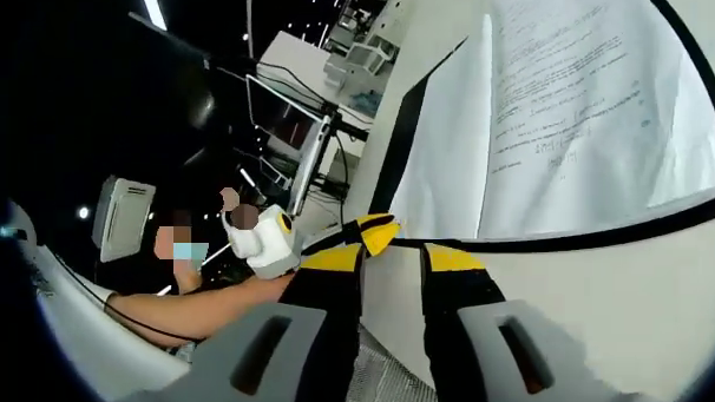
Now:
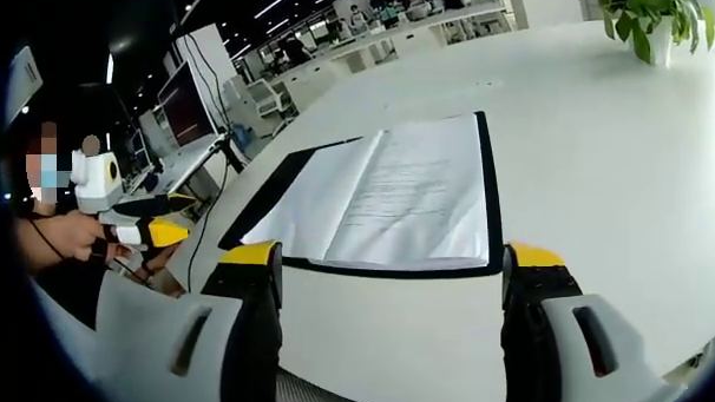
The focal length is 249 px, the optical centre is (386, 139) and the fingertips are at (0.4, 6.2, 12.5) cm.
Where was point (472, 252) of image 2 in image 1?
[711, 177]
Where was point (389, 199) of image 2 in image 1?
[546, 104]
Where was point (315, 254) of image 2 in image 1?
[465, 230]
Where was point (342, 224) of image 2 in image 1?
[491, 171]
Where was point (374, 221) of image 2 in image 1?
[536, 149]
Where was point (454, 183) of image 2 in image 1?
[632, 35]
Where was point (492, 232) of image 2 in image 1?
out of view
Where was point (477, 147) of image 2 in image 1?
out of view
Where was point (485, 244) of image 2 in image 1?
out of view
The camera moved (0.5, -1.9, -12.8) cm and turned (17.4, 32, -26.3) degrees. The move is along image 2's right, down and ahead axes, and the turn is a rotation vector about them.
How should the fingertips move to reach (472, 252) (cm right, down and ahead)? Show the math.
Match in image 1: (711, 177)
Lens distortion: too large to triangulate
Depth by eye ≈ 20.5 cm
Right of the camera ≈ 7.9 cm
Down from the camera ≈ 10.5 cm
Offset = (right, down, depth) − fingertips = (7.9, 10.5, 20.5) − (0.4, 6.2, 12.5) = (7.5, 4.3, 8.0) cm
Between the fingers? no
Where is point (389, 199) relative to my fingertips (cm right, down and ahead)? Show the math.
Match in image 1: (546, 104)
Lens distortion: large, but it mostly cancels out here
With the camera's turn undone = (546, 104) rotated by (-17.4, -32, 26.3) degrees = (377, 215)
Parallax in y = 215 − 199 = 16 px
Pixels from centre = 215 − 139 = 76 px
Depth = (focal length × move down − pixels from centre × move ahead) / parallax = (249 × (-1.9) − 76 × (-12.8)) / 16 = (-473.1 − (-972.8)) / 16 = 499.7 / 16 = 31.2 cm
Right of the camera ≈ 0.4 cm
Down from the camera ≈ 7.7 cm
Offset = (right, down, depth) − fingertips = (0.4, 7.7, 31.2) − (0.4, 6.2, 12.5) = (0.0, 1.5, 18.7) cm
Between the fingers? no
